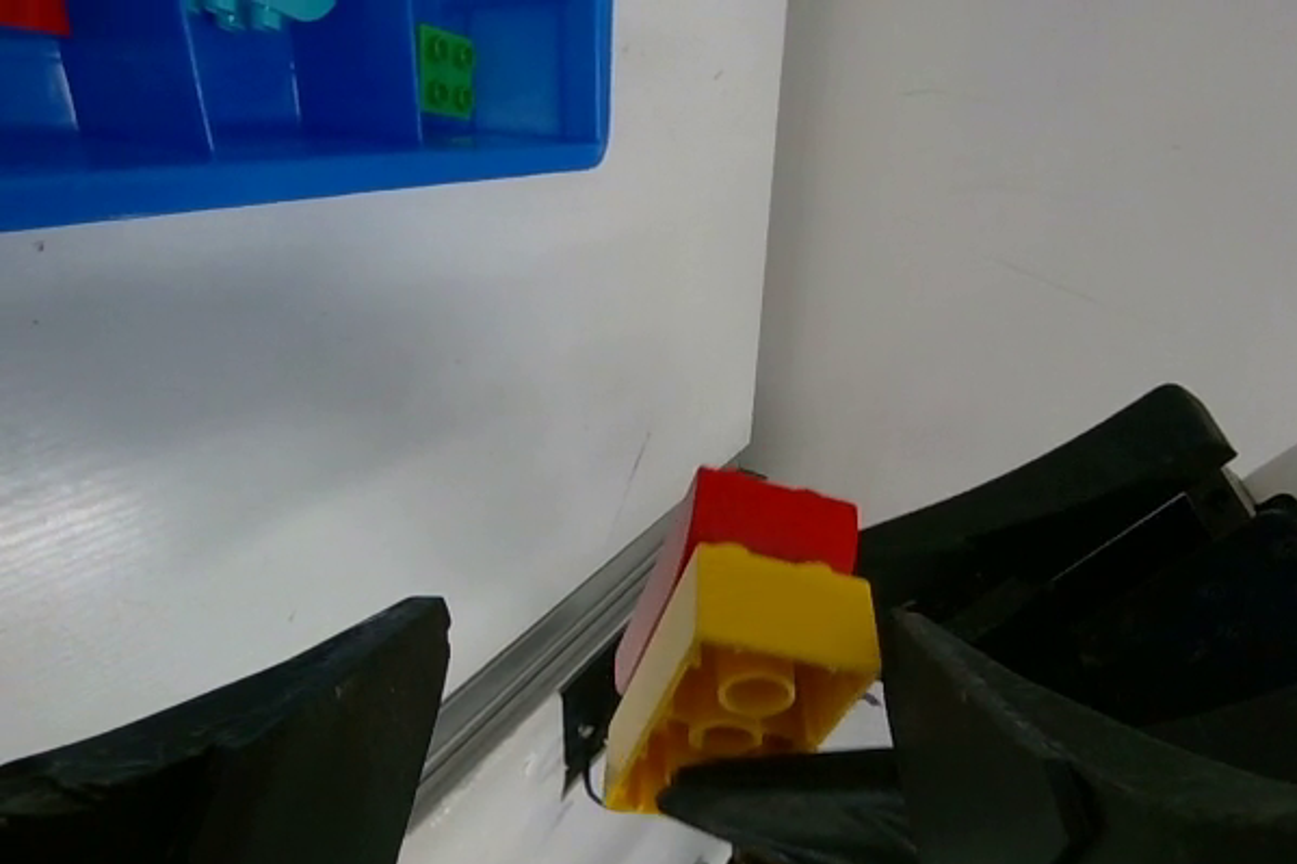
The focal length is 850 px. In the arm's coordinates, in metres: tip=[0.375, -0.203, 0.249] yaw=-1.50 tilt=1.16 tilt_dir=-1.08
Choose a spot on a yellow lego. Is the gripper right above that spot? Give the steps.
Yellow lego: at (745, 661)
Spot straight below the gripper: (658, 622)
Gap right in the picture ≈ -0.003 m
Gap up in the picture ≈ -0.001 m
Picture right, in the arm's axes = (cos(yaw), sin(yaw)) = (cos(-1.50), sin(-1.50)) = (0.071, -0.997)
Picture up, in the arm's axes = (-sin(yaw), cos(yaw)) = (0.997, 0.071)
Move = gap right × picture right + gap up × picture up = -0.003 × (0.071, -0.997) + (-0.001) × (0.997, 0.071) = (-0.001, 0.003) m
Goal = tip + move = (0.375, -0.203) + (-0.001, 0.003) = (0.374, -0.200) m
Distance to move = √((-0.001)² + 0.003²) = 0.003 m
Lined up (within 0.02 m)? 0.003 < 0.02, so yes
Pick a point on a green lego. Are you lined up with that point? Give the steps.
Green lego: at (447, 68)
Spot straight below the gripper: (658, 622)
Gap right in the picture ≈ 0.205 m (as if seen from straight overhead; perspective puts the point's pixel left of the landing spot)
Gap up in the picture ≈ 0.086 m
Picture right, in the arm's axes = (cos(yaw), sin(yaw)) = (cos(-1.50), sin(-1.50)) = (0.071, -0.997)
Picture up, in the arm's axes = (-sin(yaw), cos(yaw)) = (0.997, 0.071)
Move = gap right × picture right + gap up × picture up = 0.205 × (0.071, -0.997) + 0.086 × (0.997, 0.071) = (0.100, -0.198) m
Goal = tip + move = (0.375, -0.203) + (0.100, -0.198) = (0.475, -0.401) m
Distance to move = √(0.100² + (-0.198)²) = 0.222 m
Lined up (within 0.02 m)? 0.222 ≥ 0.02, so no
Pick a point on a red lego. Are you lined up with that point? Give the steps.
Red lego: at (758, 514)
Spot straight below the gripper: (658, 622)
Gap right in the picture ≈ 0.023 m
Gap up in the picture ≈ 0.013 m
Picture right, in the arm's axes = (cos(yaw), sin(yaw)) = (cos(-1.50), sin(-1.50)) = (0.071, -0.997)
Picture up, in the arm's axes = (-sin(yaw), cos(yaw)) = (0.997, 0.071)
Move = gap right × picture right + gap up × picture up = 0.023 × (0.071, -0.997) + 0.013 × (0.997, 0.071) = (0.015, -0.022) m
Goal = tip + move = (0.375, -0.203) + (0.015, -0.022) = (0.390, -0.225) m
Distance to move = √(0.015² + (-0.022)²) = 0.027 m
Lined up (within 0.02 m)? 0.027 ≥ 0.02, so no
